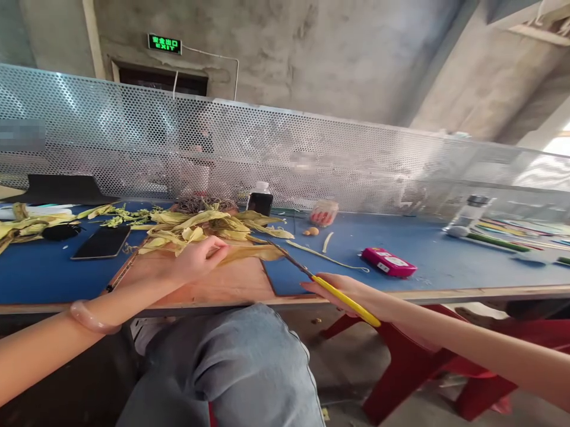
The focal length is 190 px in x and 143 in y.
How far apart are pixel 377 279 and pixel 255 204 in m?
0.93

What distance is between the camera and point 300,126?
744 millimetres

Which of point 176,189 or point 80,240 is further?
point 176,189

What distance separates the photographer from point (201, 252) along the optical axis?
0.886ft

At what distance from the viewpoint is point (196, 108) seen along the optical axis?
0.60m

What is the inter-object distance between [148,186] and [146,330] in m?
0.64

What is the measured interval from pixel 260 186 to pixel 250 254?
0.38m

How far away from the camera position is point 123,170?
23.74 inches

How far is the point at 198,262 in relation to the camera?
0.876 feet

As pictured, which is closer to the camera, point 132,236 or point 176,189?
point 132,236

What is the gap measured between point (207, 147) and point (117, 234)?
0.51m

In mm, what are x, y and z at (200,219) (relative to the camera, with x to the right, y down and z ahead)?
(-231, 19, 483)

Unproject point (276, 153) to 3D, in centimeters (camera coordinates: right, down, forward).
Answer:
(-3.8, -32.2, 77.7)

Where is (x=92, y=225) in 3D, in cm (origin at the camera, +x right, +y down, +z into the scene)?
(-48.6, 3.9, 38.3)

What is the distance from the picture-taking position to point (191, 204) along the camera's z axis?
652mm

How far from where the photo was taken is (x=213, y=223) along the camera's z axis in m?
0.57

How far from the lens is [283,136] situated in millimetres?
742

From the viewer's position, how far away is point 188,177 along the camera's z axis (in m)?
0.70

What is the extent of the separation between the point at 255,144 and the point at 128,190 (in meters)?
0.56

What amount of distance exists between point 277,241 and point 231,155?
479mm
